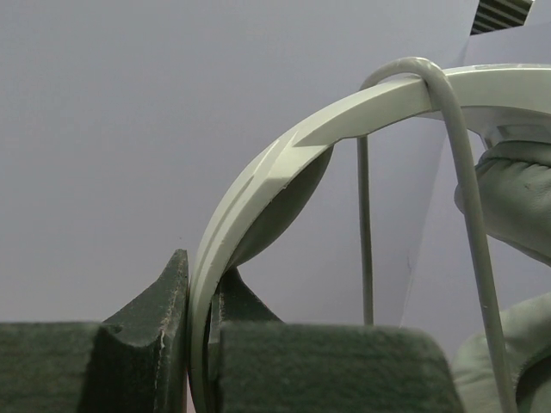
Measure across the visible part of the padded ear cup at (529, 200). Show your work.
Actual size ≈ 3.3 cm
Edge pixels: (529, 142), (529, 255)
Size in pixels = 255 - 142 = 113 px
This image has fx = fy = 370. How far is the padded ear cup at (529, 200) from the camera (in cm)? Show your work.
Distance from the camera = focal length * actual size / size in pixels = 370 * 3.3 / 113 = 10.8 cm
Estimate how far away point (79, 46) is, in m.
0.495
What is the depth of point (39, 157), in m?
0.510
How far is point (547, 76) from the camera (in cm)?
9.1
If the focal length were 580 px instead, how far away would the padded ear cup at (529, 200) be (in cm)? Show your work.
Distance from the camera = focal length * actual size / size in pixels = 580 * 3.3 / 113 = 16.9 cm
